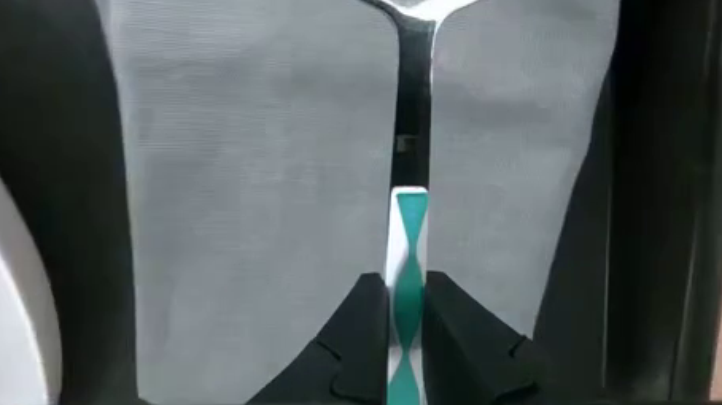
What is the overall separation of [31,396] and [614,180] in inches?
8.55

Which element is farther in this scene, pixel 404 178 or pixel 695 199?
pixel 695 199

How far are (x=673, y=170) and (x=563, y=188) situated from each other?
1.03 inches

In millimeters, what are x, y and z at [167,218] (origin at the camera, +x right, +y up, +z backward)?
(-60, -5, -161)

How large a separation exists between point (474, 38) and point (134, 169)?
102 mm

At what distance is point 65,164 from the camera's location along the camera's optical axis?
0.160m

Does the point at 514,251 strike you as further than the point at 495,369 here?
Yes

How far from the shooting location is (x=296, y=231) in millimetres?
160

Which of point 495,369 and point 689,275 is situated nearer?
point 495,369

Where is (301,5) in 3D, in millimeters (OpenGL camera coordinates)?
(-15, 49, -131)

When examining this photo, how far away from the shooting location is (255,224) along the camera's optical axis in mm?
160

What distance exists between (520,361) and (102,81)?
135 mm

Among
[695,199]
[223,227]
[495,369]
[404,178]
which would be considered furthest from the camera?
[223,227]

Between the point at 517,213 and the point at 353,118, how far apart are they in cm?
5.2

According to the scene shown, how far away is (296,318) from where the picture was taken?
171 mm

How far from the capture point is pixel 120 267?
175mm

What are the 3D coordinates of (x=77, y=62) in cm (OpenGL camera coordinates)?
(-8.0, 3.9, -14.6)

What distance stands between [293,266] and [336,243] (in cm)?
1.6

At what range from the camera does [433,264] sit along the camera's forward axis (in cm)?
15.5

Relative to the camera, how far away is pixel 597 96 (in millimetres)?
124

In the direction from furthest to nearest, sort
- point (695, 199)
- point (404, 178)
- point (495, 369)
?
1. point (695, 199)
2. point (404, 178)
3. point (495, 369)

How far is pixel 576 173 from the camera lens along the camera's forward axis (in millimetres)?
134

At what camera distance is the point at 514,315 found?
0.158 meters
